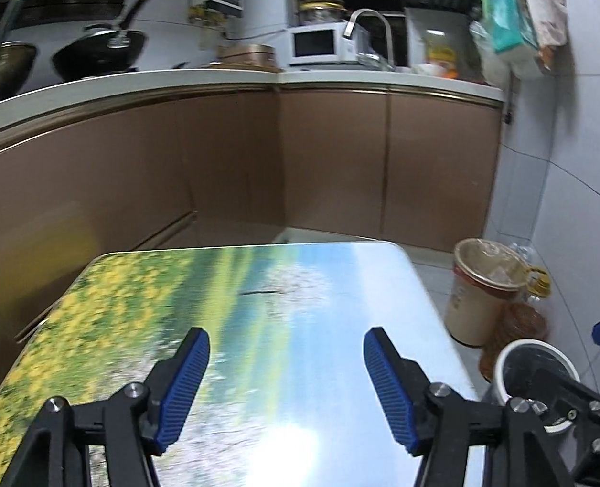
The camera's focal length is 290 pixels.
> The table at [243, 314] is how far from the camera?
~0.359 meters
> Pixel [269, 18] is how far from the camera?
~1.409 meters
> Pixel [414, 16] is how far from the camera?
~1.163 meters
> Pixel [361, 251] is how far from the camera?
~0.481 meters
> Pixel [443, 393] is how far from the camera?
~0.069 meters
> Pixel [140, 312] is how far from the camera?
~0.361 meters
